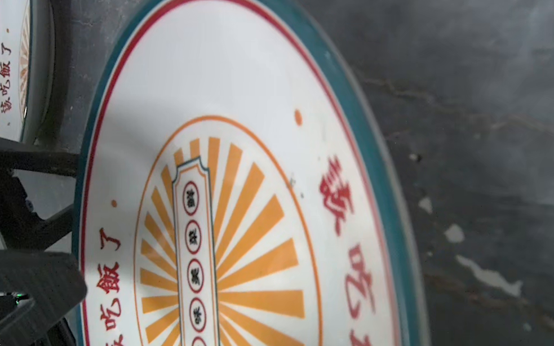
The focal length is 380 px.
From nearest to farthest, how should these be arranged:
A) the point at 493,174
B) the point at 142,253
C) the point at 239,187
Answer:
the point at 493,174 < the point at 239,187 < the point at 142,253

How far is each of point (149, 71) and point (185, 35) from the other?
28 mm

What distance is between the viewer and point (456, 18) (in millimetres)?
88

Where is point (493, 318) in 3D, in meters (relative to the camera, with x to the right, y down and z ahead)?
(0.045, 0.028, 0.074)

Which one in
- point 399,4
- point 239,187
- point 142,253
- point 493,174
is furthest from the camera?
point 142,253

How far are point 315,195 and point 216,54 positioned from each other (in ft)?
0.18

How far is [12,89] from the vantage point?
41.3cm

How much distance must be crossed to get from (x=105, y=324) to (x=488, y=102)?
0.595 ft

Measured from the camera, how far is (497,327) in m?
0.07

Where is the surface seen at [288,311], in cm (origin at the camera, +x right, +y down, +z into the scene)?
(0.3, 3.7, 10.2)

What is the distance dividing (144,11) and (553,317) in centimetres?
14.7

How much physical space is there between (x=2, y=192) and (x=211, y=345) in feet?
0.47

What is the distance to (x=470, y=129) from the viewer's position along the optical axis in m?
0.08

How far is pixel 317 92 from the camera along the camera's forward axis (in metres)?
0.08

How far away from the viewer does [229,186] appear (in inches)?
4.92

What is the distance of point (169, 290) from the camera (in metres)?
0.15

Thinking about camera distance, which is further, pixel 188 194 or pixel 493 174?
pixel 188 194

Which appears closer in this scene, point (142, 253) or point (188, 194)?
point (188, 194)

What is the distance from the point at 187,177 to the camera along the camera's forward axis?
14.3cm

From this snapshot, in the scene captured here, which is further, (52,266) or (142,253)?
(142,253)

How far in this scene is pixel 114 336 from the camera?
0.17 m

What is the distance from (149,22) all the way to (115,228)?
87 millimetres

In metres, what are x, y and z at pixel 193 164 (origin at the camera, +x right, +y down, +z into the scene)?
(-0.031, -0.002, 0.140)
